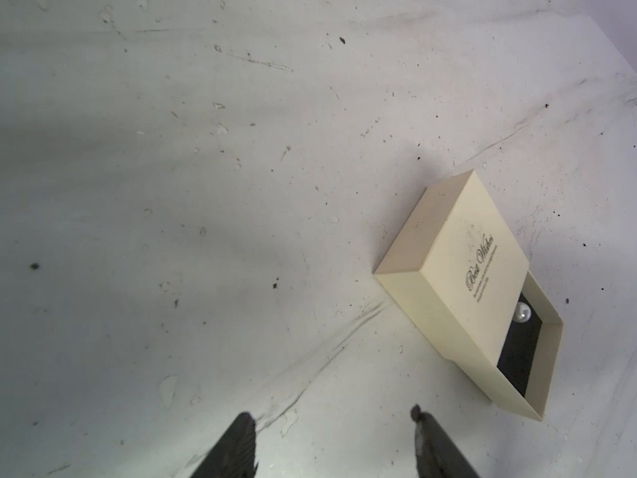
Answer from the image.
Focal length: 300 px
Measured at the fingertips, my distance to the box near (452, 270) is 10 cm.
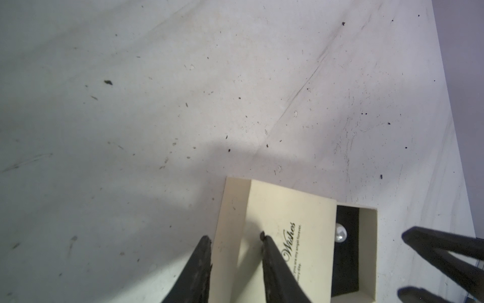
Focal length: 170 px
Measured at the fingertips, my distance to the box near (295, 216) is 4 cm.
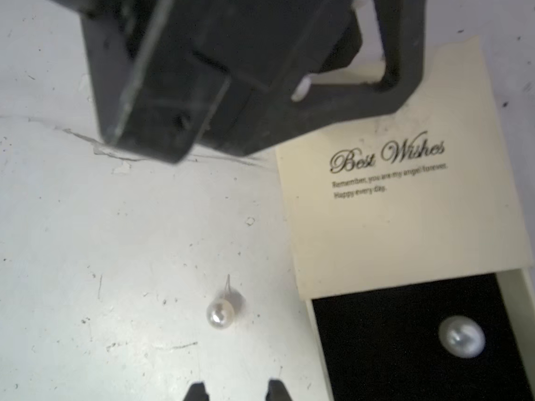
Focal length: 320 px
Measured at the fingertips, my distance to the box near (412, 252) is 8 cm.
